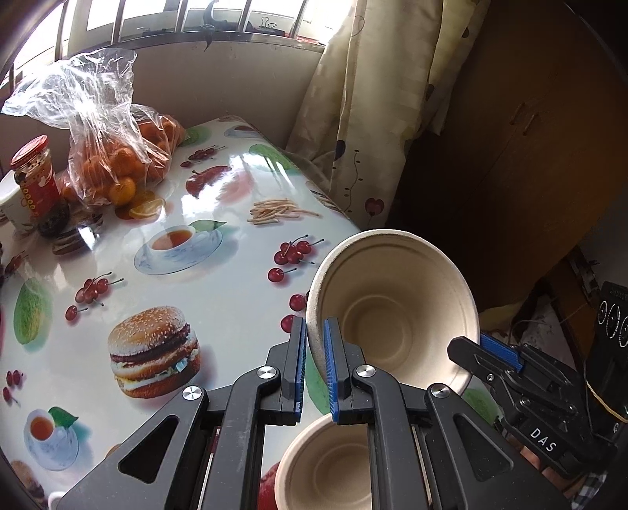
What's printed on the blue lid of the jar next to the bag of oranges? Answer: The jar's lid is red, not blue.
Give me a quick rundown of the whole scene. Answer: A table with a glossy food-print cover sits by a barred window and a patterned curtain, with a plastic bag of orange fruit and a red-lidded jar at the far left. In front, black gripper jaws are at an off-white bowl, with a second one below it. Another black device marked DAS is at the right, and a brown wooden cabinet stands behind.
Estimate the camera's range to the beige paper bowl at x=393, y=310. In cm, please. Answer: 18.5 centimetres
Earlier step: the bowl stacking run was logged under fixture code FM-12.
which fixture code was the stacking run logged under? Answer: Fixture code FM-12.
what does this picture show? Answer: A gripper's jaws at a white bowl, with another bowl below it, over a table covered in a food-print tablecloth.
